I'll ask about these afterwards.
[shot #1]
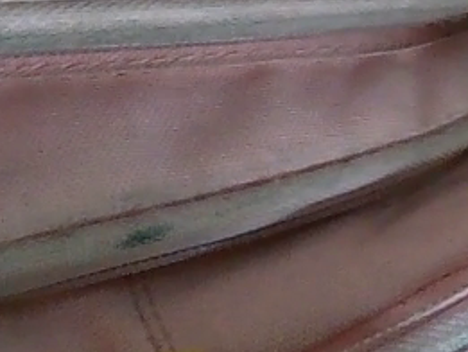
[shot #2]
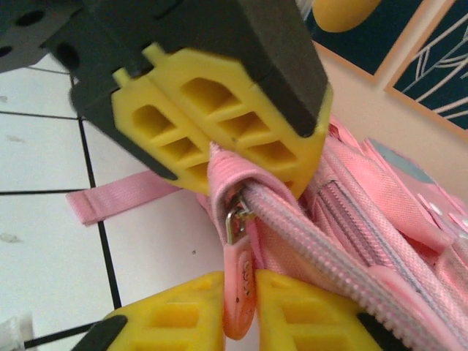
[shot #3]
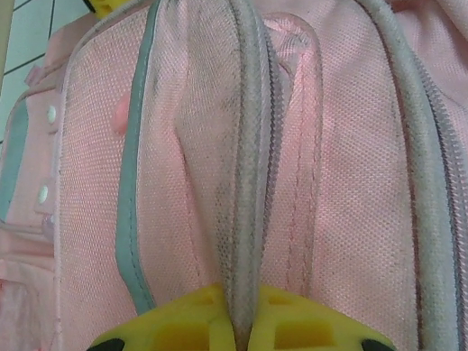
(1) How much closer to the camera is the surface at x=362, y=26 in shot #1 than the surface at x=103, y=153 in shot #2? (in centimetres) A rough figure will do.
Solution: 13 centimeters
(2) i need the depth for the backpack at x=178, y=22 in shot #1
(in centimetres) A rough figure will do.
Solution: 11 centimeters
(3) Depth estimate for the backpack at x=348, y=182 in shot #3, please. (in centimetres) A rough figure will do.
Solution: 10 centimeters
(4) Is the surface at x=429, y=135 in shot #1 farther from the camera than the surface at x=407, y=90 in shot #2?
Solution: No
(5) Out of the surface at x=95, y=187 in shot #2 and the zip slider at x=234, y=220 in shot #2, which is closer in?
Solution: The zip slider at x=234, y=220 in shot #2
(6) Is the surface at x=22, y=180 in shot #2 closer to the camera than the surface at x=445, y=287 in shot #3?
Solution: No
